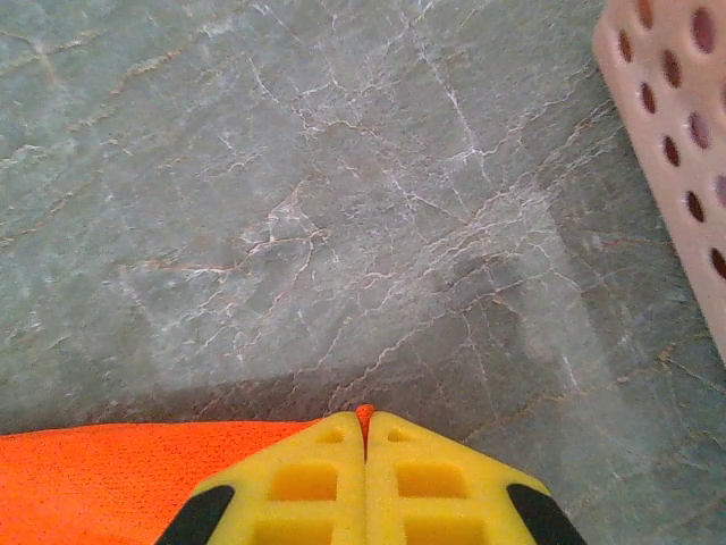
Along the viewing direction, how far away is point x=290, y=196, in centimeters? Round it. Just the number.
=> 16
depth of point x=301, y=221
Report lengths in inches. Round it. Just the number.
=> 6
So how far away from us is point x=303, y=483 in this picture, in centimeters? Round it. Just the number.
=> 7
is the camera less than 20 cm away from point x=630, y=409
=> Yes.
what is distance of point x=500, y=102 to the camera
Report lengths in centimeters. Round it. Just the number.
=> 14
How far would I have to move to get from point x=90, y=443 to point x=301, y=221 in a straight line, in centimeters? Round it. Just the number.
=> 10
